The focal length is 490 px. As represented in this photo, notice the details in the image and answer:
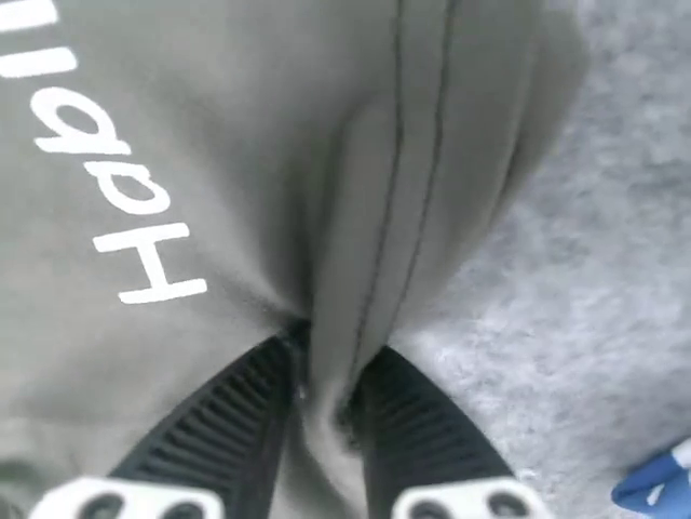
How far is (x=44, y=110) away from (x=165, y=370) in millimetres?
66

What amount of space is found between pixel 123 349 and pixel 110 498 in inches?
2.06

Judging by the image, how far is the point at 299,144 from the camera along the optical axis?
0.088 metres

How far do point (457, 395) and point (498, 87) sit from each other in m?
0.085

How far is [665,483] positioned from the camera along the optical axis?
140mm

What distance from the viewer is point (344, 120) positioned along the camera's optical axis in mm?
85

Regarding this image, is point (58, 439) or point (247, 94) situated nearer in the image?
point (247, 94)

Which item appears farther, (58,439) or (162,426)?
(58,439)

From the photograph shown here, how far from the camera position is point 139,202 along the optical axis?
0.095m

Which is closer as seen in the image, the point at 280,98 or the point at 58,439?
the point at 280,98

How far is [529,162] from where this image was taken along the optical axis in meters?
0.089

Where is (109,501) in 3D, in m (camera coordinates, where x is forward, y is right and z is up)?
(0.072, -0.036, -0.035)

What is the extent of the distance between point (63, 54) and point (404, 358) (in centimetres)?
9.0

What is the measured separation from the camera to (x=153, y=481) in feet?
0.258

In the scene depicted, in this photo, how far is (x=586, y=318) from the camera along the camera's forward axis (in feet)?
0.383

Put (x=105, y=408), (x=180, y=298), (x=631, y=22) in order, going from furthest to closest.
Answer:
(x=105, y=408)
(x=180, y=298)
(x=631, y=22)

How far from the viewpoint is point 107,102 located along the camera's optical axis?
0.271ft

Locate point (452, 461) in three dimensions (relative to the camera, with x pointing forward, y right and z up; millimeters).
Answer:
(85, 17, -35)

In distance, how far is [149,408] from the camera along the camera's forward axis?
13.1cm

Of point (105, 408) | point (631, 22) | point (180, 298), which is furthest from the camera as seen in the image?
point (105, 408)

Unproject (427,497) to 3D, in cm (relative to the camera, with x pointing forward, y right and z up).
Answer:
(7.6, 1.1, -3.7)

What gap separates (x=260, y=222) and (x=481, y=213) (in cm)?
4.3

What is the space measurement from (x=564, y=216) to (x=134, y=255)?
0.090 metres
